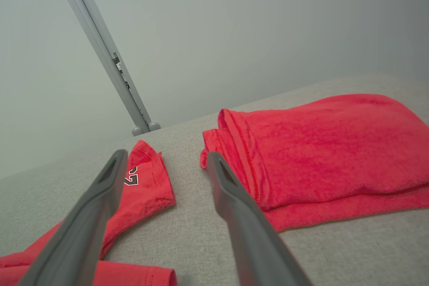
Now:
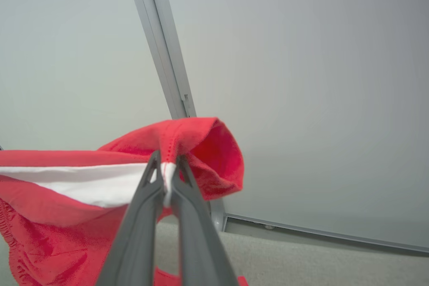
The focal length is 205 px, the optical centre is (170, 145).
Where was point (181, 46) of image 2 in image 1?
[101, 12]
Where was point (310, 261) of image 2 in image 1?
[213, 113]
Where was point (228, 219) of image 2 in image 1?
hidden
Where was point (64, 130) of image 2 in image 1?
[13, 121]
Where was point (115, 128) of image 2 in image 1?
[62, 102]
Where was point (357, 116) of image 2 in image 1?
[231, 37]
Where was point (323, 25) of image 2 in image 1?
out of view
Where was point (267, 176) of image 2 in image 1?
[193, 107]
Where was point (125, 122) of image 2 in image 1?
[70, 93]
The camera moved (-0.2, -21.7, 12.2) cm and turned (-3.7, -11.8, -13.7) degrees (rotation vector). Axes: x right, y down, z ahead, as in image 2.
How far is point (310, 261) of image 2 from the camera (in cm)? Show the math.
Same point in image 1: (213, 113)
Lens distortion: too large to triangulate
Estimated depth: about 27.0 cm
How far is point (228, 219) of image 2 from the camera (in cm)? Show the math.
Same point in image 1: hidden, so can't triangulate
Estimated depth: about 70.8 cm
